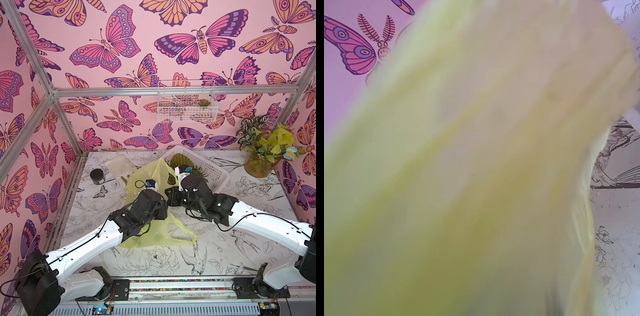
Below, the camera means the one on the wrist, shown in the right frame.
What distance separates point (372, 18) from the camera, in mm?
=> 544 mm
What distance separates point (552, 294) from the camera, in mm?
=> 70 mm
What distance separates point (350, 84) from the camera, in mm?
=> 544 mm
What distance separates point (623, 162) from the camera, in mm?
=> 281 mm
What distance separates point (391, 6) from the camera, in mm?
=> 559 mm
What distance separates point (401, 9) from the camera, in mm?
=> 573 mm
